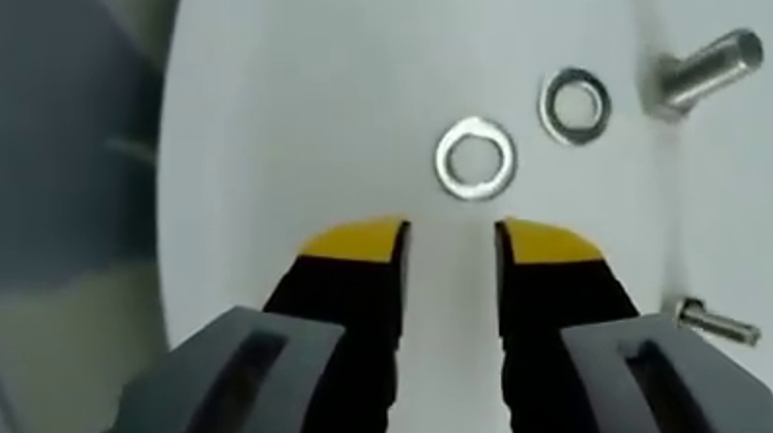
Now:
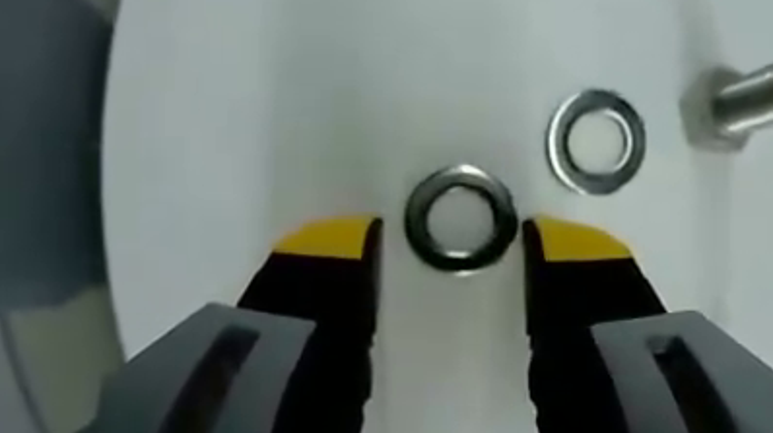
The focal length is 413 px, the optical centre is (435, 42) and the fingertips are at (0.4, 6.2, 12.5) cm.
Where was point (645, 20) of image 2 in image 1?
[610, 18]
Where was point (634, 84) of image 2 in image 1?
[600, 64]
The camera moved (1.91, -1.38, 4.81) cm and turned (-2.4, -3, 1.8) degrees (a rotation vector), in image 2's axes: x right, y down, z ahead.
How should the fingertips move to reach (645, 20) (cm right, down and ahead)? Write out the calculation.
Match in image 1: (610, 18)
Lens distortion: large, but it mostly cancels out here
With the camera's turn undone = (610, 18) rotated by (2.4, 3, -1.8) degrees = (636, -6)
Shift in y = -6 − 20 = -26 px
Pixels from centre = -6 − 42 = -48 px
Depth = (focal length × move down − pixels from centre × move ahead) / shift = (413 × (-1.38) − (-48) × 4.81) / (-26) = (-569.94 − (-230.88)) / (-26) = -339.06 / (-26) = 13.0 cm
Right of the camera ≈ 7.3 cm
Down from the camera ≈ -0.8 cm
Offset = (right, down, depth) − fingertips = (7.3, -0.8, 13.0) − (0.4, 6.2, 12.5) = (6.9, -7.0, 0.5) cm
Would closing now pinch that exact spot? no
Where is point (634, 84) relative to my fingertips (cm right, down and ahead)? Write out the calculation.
Match in image 1: (600, 64)
Lens distortion: large, but it mostly cancels out here
With the camera's turn undone = (600, 64) rotated by (2.4, 3, -1.8) degrees = (626, 41)
Shift in y = 41 − 84 = -43 px
Pixels from centre = 41 − 42 = -1 px
Depth = (focal length × move down − pixels from centre × move ahead) / shift = (413 × (-1.38) − (-1) × 4.81) / (-43) = (-569.94 − (-4.81)) / (-43) = -565.13 / (-43) = 13.1 cm
Right of the camera ≈ 6.9 cm
Down from the camera ≈ 1.4 cm
Offset = (right, down, depth) − fingertips = (6.9, 1.4, 13.1) − (0.4, 6.2, 12.5) = (6.5, -4.8, 0.6) cm
Would closing now pinch that exact spot? no
